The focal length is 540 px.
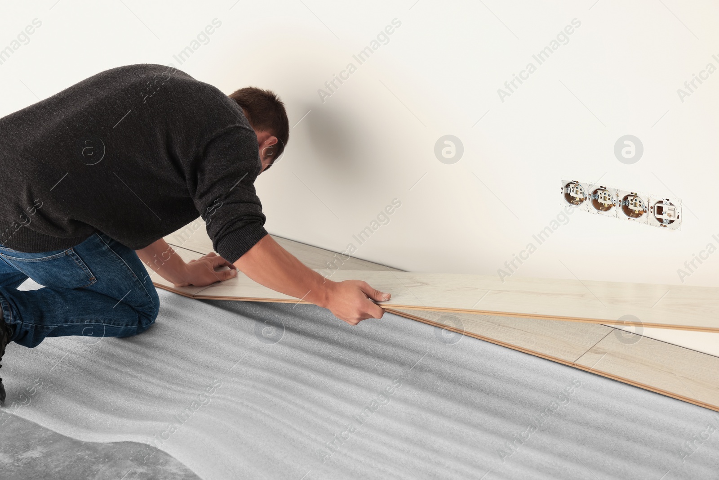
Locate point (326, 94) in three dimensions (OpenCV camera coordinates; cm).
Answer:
(-13, -57, 212)

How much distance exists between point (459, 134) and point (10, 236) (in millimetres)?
1455

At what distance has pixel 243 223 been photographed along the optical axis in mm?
1456

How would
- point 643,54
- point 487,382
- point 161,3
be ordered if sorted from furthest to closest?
point 161,3 → point 487,382 → point 643,54

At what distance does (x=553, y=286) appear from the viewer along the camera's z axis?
1.79 m

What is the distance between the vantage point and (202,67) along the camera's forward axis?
8.22 ft

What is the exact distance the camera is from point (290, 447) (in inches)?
59.7

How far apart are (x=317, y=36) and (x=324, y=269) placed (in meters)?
0.95

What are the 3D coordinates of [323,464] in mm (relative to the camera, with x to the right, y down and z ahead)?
(-98, 606, 1466)

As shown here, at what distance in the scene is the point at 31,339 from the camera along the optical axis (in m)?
1.84

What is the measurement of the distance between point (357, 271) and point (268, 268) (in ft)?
2.53

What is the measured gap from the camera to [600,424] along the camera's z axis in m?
1.57

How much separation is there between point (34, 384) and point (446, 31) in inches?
71.4

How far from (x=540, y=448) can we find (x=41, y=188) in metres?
1.53

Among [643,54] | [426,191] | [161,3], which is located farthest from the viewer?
[161,3]

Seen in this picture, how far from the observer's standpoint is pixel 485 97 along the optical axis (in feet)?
5.78

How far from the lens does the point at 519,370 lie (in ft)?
5.90

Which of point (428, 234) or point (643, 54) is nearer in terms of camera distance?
point (643, 54)

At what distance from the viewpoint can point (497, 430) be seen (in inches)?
61.1

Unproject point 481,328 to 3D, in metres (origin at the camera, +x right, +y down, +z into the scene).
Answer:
(0.45, 0.32, 1.99)

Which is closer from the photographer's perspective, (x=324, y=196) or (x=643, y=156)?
(x=643, y=156)

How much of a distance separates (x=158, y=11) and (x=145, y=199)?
1329 mm

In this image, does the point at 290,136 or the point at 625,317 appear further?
the point at 290,136
